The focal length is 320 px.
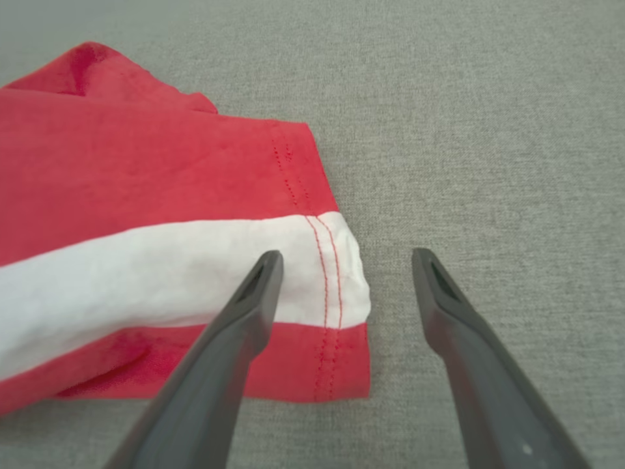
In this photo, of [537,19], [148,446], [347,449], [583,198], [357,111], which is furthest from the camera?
[537,19]

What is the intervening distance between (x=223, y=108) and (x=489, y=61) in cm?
15.1

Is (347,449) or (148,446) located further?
(347,449)

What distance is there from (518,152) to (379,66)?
92 mm

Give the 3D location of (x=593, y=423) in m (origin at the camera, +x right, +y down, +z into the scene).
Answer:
(0.087, 0.059, 0.091)

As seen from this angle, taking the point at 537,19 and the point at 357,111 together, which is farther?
the point at 537,19

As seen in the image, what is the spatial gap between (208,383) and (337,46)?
202mm

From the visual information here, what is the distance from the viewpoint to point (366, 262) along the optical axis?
12.5 centimetres

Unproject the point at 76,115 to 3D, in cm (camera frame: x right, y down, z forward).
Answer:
(-9.3, -4.7, 12.9)

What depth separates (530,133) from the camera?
14.1 cm

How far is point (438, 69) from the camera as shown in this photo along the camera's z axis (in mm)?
172

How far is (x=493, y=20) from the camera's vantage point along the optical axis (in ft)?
0.623

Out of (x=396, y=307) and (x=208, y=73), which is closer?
(x=396, y=307)

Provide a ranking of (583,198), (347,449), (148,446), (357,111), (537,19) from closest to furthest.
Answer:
1. (148,446)
2. (347,449)
3. (583,198)
4. (357,111)
5. (537,19)

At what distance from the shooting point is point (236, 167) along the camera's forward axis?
130 millimetres

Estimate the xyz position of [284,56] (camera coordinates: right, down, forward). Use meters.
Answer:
(-0.017, -0.111, 0.200)

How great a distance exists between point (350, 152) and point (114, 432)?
0.145 meters

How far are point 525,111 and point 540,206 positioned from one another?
0.056m

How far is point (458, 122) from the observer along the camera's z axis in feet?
0.495

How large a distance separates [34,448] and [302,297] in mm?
115

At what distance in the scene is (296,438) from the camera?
0.343ft

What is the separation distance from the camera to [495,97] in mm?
155

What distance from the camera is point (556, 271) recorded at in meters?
0.112
